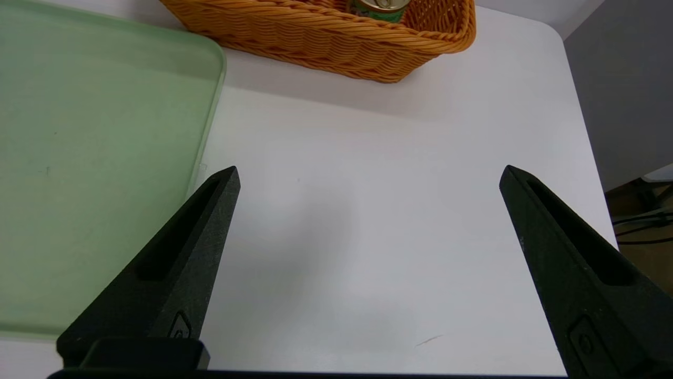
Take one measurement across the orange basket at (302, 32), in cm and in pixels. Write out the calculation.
Physical span ≈ 23.6 cm
Opposite edges: (216, 41), (472, 41)
Apparent span = 472 - 216 = 256 px
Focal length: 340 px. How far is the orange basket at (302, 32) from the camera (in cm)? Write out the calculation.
Depth = focal length × physical span / apparent span = 340 × 23.6 / 256 = 31.3 cm
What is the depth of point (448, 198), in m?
0.319
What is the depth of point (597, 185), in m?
0.365
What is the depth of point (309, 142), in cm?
31.4
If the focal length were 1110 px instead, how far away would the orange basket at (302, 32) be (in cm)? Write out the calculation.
Depth = focal length × physical span / apparent span = 1110 × 23.6 / 256 = 102.3 cm
